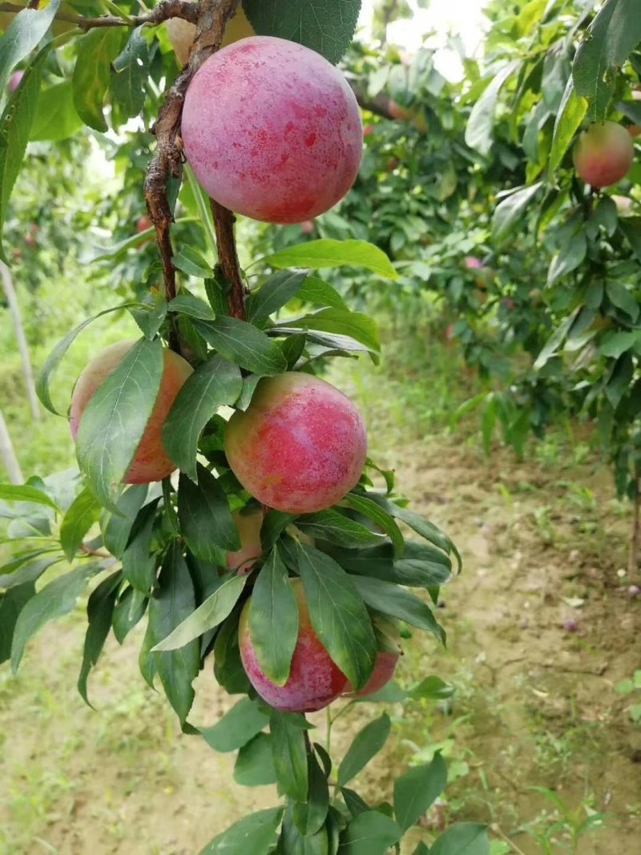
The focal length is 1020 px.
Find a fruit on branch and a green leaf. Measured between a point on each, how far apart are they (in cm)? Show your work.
Fruit on branch: pixel (272, 130), depth: about 33.3 cm
Green leaf: pixel (167, 623), depth: about 43.4 cm
Difference in the image plane: about 18.8 cm
Depth difference = 43.4 - 33.3 = 10.1 cm
Distance = sqrt(difference in the image plane^2 + depth difference^2) = sqrt(18.8^2 + 10.1^2) = 21.3 cm
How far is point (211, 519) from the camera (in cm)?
40.6
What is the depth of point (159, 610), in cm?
43.8
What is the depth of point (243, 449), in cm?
38.1
